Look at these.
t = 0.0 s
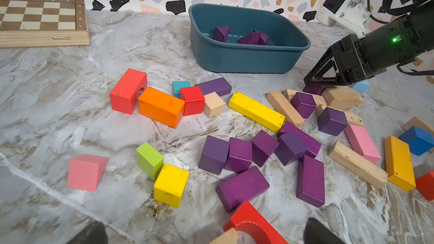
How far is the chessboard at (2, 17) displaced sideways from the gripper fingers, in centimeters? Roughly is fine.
31 left
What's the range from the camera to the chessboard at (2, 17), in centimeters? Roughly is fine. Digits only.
31
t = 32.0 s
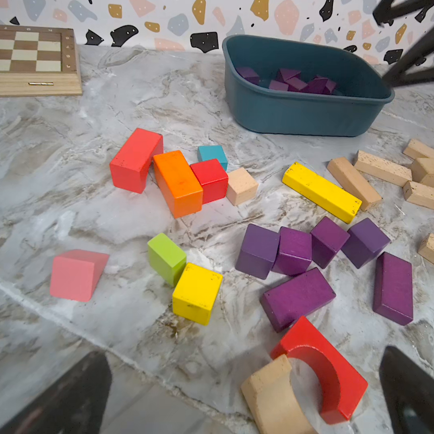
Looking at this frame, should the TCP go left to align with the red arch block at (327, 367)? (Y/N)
N.
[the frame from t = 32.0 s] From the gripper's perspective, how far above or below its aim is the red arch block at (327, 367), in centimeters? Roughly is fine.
9 down
